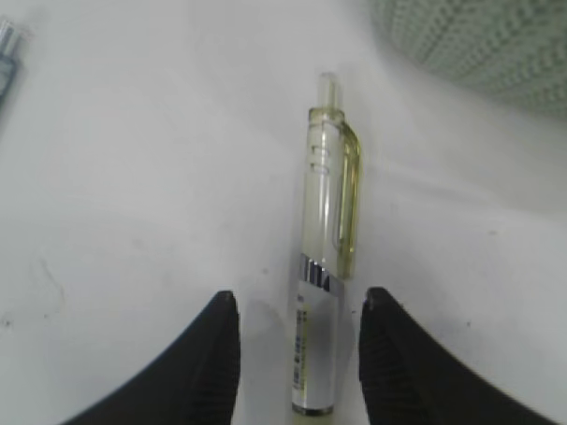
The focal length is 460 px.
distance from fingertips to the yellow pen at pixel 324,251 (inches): 0.6
